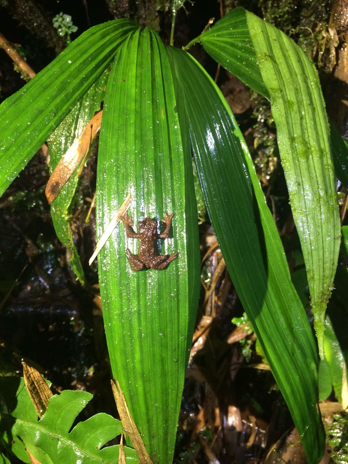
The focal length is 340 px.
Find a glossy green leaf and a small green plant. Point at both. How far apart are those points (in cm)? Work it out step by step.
Glossy green leaf: at (292, 136), depth: about 15.2 cm
Small green plant: at (64, 25), depth: about 23.8 cm
Gap in the image plane: about 16.2 cm
Depth gap = 23.8 - 15.2 = 8.6 cm
Total distance = sqrt(gap in the image plane^2 + depth gap^2) = sqrt(16.2^2 + 8.6^2) = 18.3 cm
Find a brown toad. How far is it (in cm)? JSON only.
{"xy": [148, 243], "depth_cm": 15.0}
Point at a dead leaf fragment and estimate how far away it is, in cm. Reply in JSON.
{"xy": [72, 158], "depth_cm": 19.8}
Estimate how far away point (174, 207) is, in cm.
15.9
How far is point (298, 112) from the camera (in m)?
0.156
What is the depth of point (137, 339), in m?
0.151
